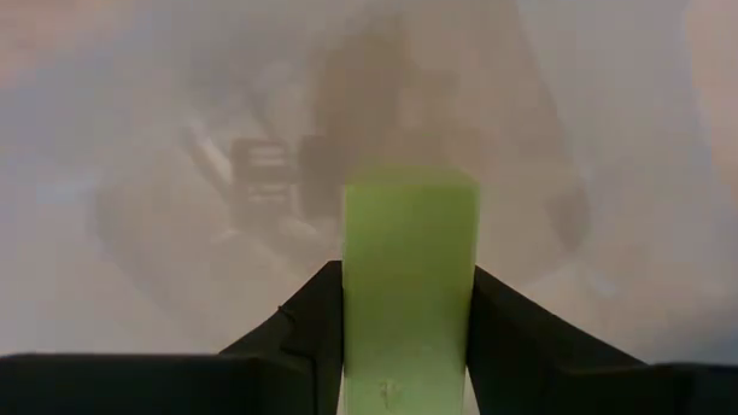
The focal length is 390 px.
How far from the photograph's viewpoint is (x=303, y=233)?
0.161 metres

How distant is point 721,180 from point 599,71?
77mm

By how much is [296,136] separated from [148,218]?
6.8 centimetres

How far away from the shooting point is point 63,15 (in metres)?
0.134

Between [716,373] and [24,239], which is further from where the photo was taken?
[24,239]

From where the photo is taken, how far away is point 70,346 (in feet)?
0.552

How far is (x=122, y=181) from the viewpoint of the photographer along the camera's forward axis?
0.492 ft

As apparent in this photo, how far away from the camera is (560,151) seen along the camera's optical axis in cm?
15.9

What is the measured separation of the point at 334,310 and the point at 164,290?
0.385 feet

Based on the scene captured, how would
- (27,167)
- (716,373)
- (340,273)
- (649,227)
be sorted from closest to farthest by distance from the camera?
1. (716,373)
2. (340,273)
3. (27,167)
4. (649,227)

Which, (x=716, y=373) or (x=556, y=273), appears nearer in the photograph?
(x=716, y=373)

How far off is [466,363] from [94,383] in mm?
77

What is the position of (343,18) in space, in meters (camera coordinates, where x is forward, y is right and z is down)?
(0.140, -0.009, -0.067)

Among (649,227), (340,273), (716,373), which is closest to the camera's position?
(716,373)

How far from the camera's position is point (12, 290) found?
0.159 m

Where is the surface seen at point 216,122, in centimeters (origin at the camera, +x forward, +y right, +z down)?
(14.6, -5.7, -3.2)

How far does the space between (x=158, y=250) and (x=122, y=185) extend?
2.9cm

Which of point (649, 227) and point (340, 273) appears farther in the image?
point (649, 227)

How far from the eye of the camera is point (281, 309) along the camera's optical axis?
0.246ft

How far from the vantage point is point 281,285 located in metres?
0.166

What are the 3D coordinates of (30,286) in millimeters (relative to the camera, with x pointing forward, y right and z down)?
(159, -140, 33)

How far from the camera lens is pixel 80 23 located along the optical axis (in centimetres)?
13.5

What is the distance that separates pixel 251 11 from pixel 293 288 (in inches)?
4.27
